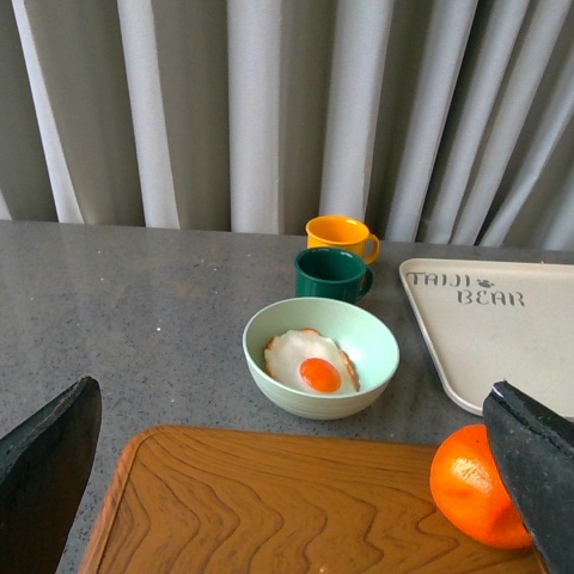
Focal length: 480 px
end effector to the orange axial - 10.7 cm
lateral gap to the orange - 12.6 cm to the right
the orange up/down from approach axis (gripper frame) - 17.0 cm down
